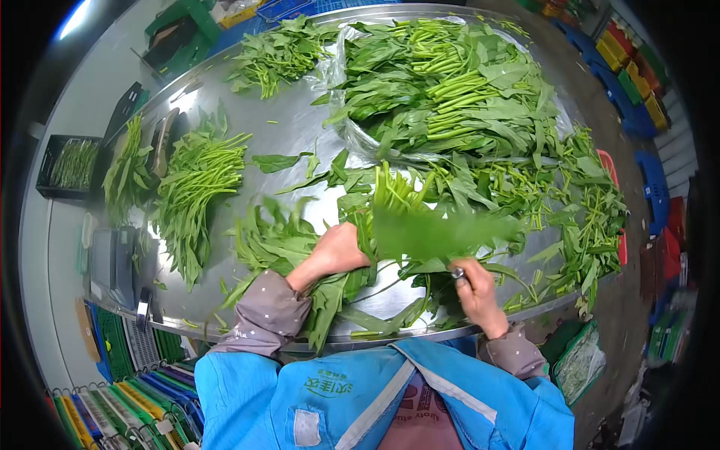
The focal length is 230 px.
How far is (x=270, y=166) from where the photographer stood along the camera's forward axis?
54.0cm

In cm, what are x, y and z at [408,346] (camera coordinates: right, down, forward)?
(8.2, 17.2, 30.3)

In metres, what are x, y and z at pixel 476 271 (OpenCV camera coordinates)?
(0.168, 0.056, 0.279)

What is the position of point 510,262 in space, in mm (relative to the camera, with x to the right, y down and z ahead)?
(353, 73, 423)

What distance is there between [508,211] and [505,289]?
17.4 centimetres

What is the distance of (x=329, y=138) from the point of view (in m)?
0.53

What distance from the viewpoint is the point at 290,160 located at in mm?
533

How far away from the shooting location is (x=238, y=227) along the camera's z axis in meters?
0.48

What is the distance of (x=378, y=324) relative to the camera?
1.460ft

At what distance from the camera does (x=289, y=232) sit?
1.535ft

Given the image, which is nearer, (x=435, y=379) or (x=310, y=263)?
(x=435, y=379)

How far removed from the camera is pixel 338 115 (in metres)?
0.43

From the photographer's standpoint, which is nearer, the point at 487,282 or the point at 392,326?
the point at 487,282

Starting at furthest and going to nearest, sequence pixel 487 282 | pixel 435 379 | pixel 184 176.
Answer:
1. pixel 184 176
2. pixel 487 282
3. pixel 435 379

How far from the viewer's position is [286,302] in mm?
286

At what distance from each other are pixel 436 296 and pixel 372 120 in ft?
1.23

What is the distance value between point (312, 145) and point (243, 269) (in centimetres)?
35.0

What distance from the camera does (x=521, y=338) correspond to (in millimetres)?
247

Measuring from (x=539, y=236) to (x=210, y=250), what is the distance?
843 mm

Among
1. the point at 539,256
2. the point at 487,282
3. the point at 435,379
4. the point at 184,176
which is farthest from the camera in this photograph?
the point at 184,176

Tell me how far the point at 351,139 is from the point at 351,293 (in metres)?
0.31

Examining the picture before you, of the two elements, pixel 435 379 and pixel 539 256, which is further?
pixel 539 256

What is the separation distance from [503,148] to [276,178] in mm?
523
